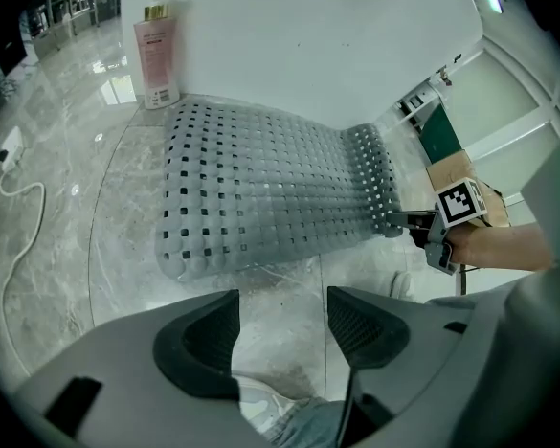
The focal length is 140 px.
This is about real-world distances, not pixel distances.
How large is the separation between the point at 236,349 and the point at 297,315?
11.2 cm

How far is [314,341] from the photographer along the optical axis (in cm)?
22.5

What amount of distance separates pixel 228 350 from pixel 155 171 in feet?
0.855

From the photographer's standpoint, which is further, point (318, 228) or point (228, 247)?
point (318, 228)

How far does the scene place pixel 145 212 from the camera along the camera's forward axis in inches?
6.58

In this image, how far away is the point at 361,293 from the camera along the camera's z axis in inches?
2.78

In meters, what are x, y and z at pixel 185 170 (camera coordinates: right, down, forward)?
(-0.145, -0.081, 0.191)

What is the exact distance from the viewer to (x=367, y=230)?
33.7 centimetres

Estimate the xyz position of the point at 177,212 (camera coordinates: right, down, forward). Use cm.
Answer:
(-13.7, -1.6, 17.0)

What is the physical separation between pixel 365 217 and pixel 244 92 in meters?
0.435

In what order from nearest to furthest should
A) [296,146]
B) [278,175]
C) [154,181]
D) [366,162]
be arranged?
1. [154,181]
2. [278,175]
3. [296,146]
4. [366,162]

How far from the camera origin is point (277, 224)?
0.796ft

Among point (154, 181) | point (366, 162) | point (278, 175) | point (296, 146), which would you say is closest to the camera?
point (154, 181)

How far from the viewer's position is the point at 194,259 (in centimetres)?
15.9

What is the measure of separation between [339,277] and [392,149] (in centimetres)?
81.3

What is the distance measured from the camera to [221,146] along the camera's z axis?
23.0cm

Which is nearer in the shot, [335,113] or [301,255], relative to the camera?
[301,255]

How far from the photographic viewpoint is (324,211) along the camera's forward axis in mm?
294

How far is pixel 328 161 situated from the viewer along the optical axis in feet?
1.130

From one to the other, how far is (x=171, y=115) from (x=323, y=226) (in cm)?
38.6

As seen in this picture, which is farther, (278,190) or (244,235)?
(278,190)

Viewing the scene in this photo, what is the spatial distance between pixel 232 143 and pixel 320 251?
10.39 inches

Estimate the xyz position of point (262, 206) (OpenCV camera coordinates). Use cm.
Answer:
(-2.9, -3.0, 24.0)
